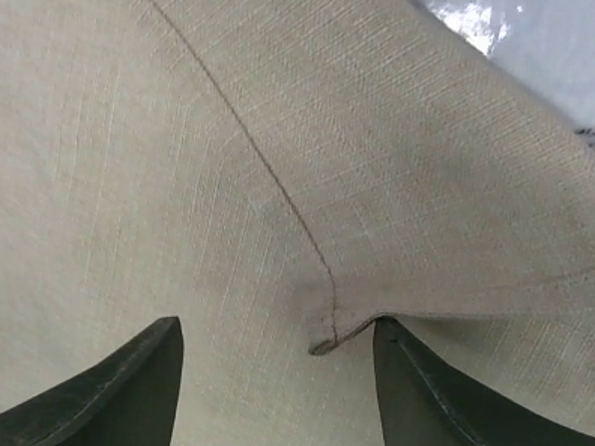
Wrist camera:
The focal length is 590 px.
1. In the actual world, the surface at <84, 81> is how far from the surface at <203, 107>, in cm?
approx 4.3 centimeters
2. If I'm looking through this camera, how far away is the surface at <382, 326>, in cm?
About 14.5 centimeters.
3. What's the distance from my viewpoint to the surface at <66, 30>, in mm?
About 180 millimeters.
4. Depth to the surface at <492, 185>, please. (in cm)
I'd estimate 13.9 centimeters.
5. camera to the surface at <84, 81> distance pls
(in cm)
Estimated at 18.3 centimeters.
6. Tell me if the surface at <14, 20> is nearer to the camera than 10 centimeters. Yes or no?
no
